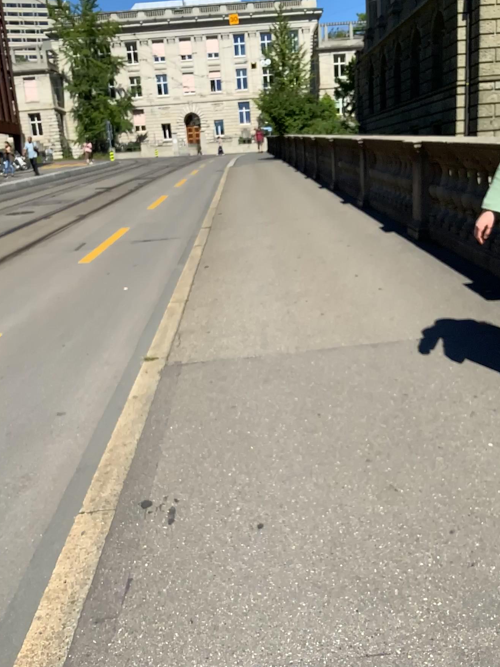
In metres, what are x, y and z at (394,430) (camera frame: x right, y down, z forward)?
(0.64, 0.43, 2.71)

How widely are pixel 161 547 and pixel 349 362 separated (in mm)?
1796

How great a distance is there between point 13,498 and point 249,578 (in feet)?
4.13

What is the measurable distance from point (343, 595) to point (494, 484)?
31.3 inches

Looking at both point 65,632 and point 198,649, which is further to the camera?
point 65,632

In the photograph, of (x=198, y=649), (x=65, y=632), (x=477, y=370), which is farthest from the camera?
(x=477, y=370)

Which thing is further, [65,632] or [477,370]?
[477,370]

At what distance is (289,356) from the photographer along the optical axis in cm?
374

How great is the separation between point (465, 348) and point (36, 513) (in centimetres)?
249

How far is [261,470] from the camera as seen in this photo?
2.53 meters

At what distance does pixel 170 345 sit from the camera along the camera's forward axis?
408 cm

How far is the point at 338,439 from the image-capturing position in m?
2.70

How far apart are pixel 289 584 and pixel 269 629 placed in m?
0.19

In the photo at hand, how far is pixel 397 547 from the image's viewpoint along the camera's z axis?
1982 mm

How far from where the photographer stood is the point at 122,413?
3224mm

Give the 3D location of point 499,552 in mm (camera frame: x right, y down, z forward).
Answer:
(781, 686, 1907)

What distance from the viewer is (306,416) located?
9.65 feet

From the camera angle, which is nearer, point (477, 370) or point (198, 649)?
point (198, 649)

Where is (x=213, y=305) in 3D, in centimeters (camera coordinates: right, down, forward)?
(-29, -22, 474)

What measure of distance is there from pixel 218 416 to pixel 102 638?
138 cm

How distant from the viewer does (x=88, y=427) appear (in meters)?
3.22

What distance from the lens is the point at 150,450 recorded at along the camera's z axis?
2780 mm

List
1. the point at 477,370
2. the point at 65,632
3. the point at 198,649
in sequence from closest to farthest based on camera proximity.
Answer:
the point at 198,649, the point at 65,632, the point at 477,370
